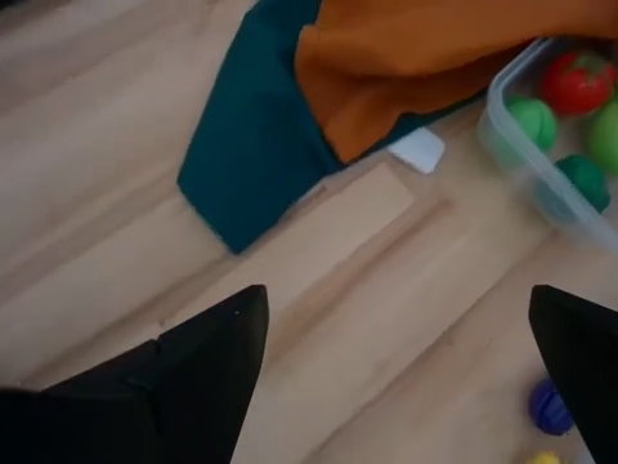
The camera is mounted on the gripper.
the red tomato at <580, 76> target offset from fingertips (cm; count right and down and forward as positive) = [16, -6, 26]
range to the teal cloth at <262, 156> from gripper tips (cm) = 22
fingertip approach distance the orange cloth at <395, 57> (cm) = 23
